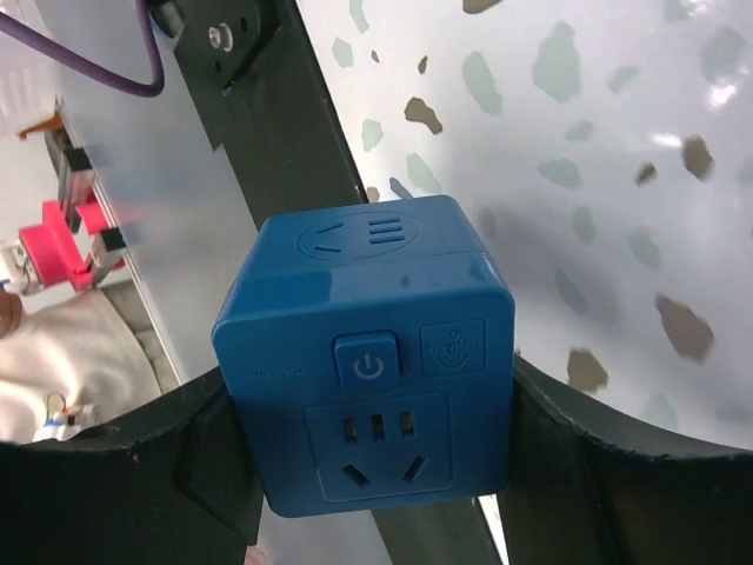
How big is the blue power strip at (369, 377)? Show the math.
Real span ≈ 7.9 cm
Opposite edges: (350, 207), (384, 506)
Span in the image = √((384 − 350)² + (506 − 207)²) = 301 px
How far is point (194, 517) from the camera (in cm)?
7.8
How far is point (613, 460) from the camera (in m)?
0.06
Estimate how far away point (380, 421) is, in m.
0.10
